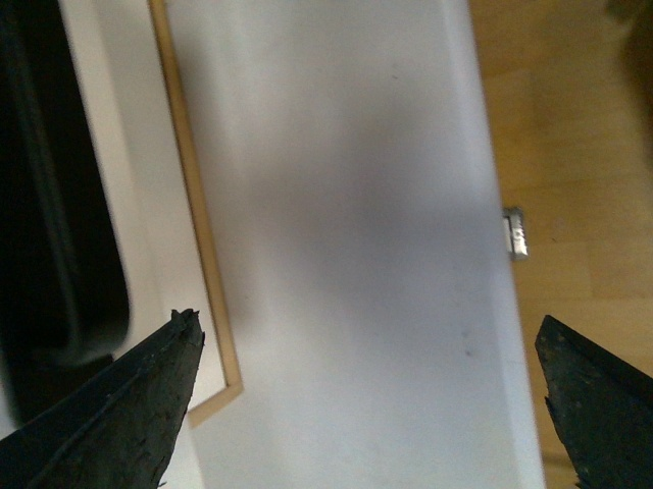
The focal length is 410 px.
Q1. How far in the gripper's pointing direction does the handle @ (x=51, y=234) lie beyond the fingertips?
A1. Looks like 6 mm.

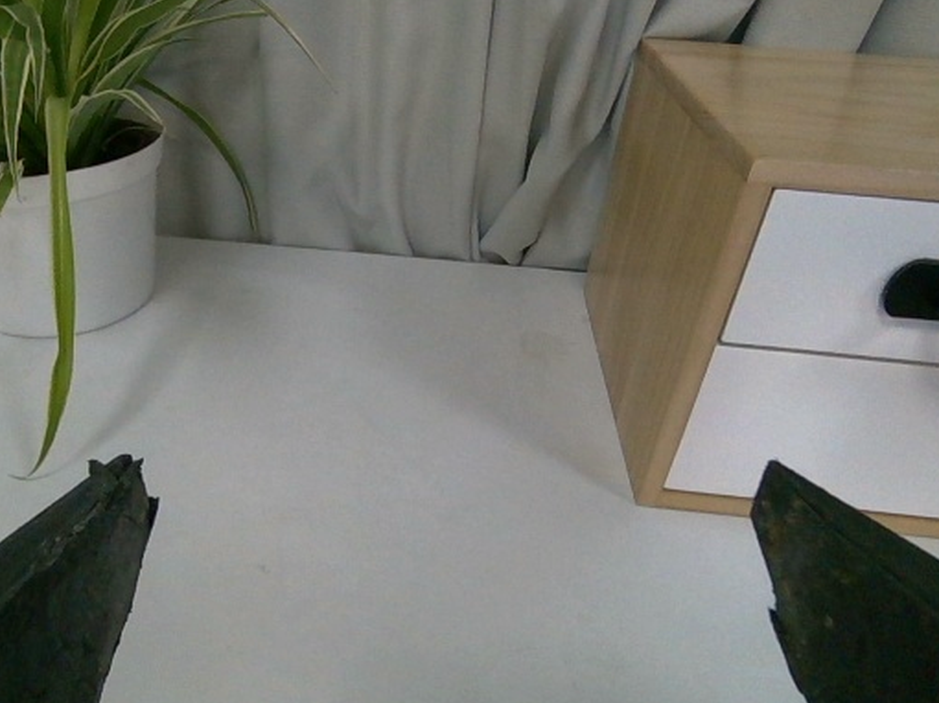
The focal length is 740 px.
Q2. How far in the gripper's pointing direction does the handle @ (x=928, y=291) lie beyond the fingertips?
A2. Looks like 208 mm.

